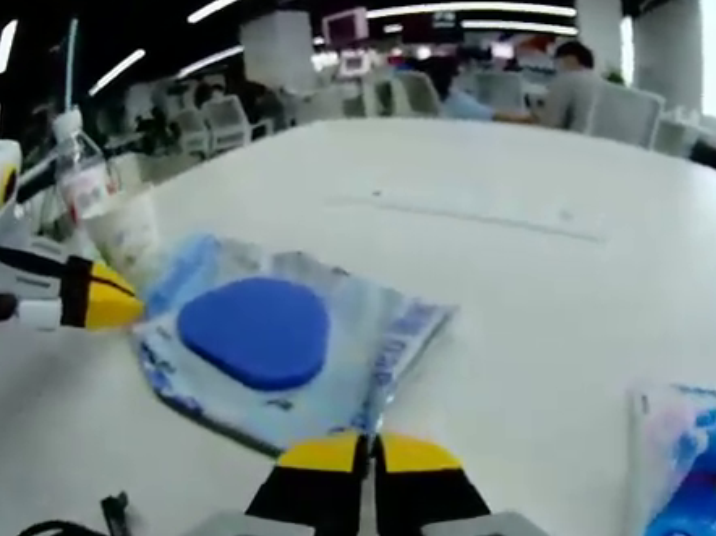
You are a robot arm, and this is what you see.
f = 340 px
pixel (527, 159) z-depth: 45.5 centimeters.
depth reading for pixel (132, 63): 433.0 centimeters.
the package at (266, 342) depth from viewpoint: 17.6 centimeters.
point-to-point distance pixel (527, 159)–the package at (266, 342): 46.1 centimeters.
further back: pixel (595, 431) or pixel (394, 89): Pixel (394, 89).
